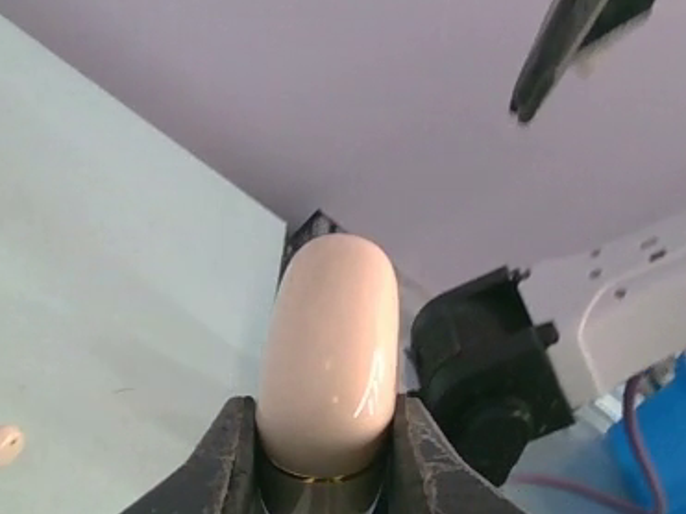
Q: Need depth of the pinkish-beige charging case at (333, 355) from the camera.
A: 0.121 m.
Q: How much distance separates the camera from pixel (631, 305)?
A: 0.372 m.
Q: Quick check: how far is pixel (600, 485) from pixel (269, 283)?
A: 0.379 m.
Q: For the log: distance between pixel (635, 69) and the pinkish-beige charging case at (333, 355)?
A: 0.611 m.
Q: closest to cam between pixel (93, 141) and pixel (635, 69)?
A: Pixel (93, 141).
